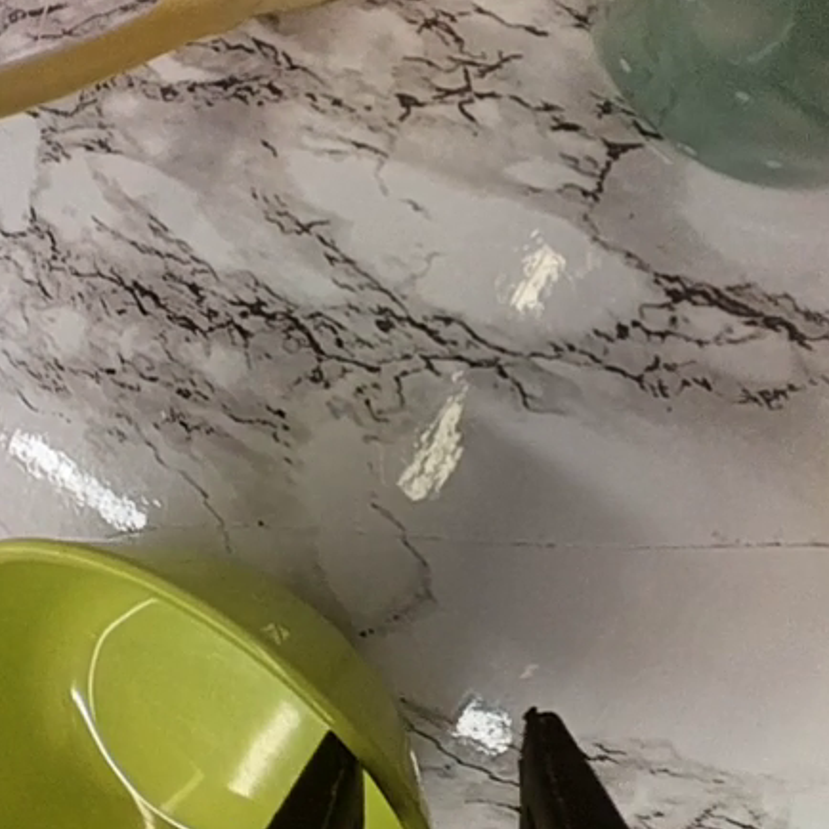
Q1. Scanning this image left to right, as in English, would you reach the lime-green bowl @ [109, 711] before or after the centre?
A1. before

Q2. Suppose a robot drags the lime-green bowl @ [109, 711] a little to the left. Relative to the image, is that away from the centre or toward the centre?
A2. away from the centre

